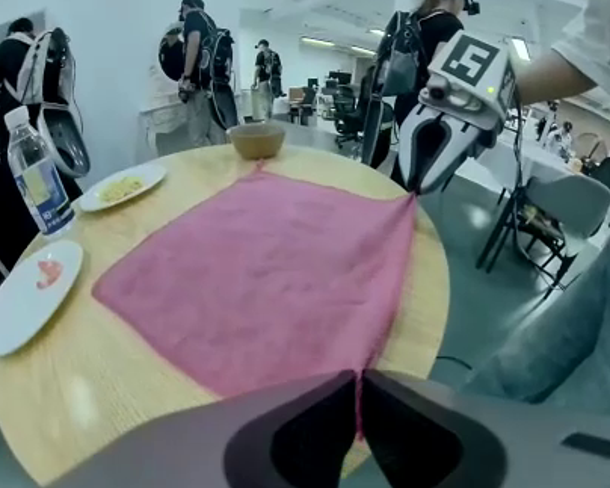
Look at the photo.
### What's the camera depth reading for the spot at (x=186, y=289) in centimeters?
roughly 18.7 cm

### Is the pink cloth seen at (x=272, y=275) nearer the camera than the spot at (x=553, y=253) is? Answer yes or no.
yes

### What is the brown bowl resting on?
The round wooden table.

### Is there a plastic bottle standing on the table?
Yes, at the left.

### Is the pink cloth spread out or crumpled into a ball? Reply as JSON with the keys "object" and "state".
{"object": "pink cloth", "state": "spread out"}

